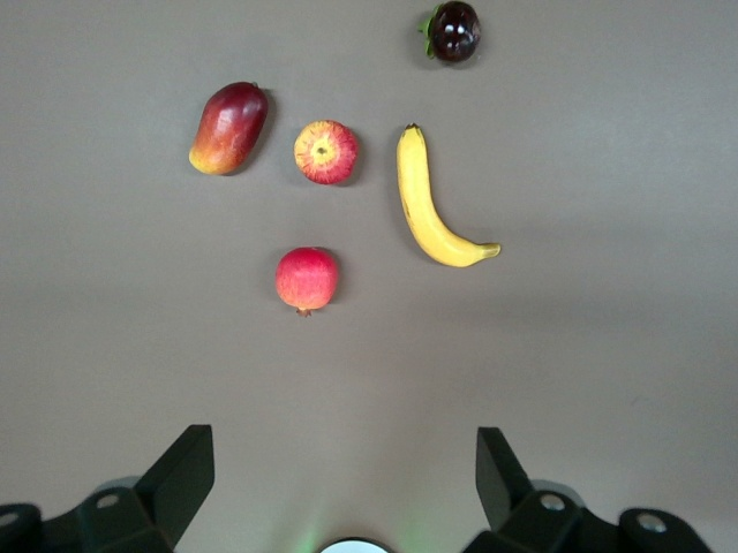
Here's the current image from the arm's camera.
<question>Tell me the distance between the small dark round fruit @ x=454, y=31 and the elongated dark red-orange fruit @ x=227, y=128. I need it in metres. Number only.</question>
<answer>0.272</answer>
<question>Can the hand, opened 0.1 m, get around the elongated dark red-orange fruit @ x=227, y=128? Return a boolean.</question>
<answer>True</answer>
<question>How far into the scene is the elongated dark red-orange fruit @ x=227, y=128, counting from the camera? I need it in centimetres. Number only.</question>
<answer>50.8</answer>
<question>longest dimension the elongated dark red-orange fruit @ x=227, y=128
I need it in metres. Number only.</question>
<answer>0.115</answer>
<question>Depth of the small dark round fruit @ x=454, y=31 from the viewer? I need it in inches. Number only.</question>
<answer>18.8</answer>
